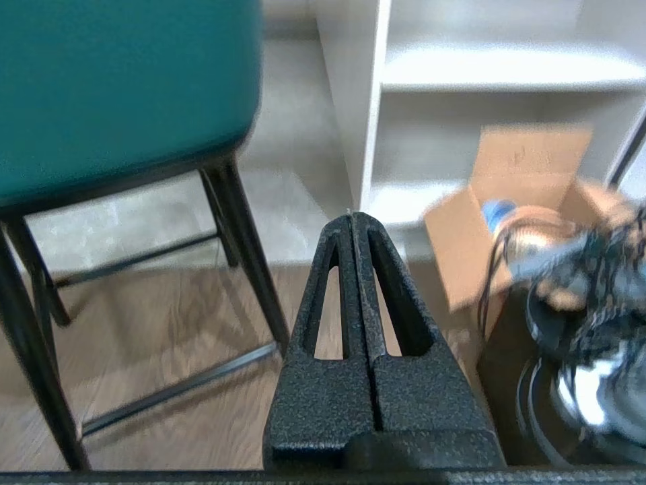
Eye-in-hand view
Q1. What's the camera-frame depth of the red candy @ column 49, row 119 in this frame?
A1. I can't answer that: there isn't a red candy in the photo.

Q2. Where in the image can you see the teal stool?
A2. column 66, row 93

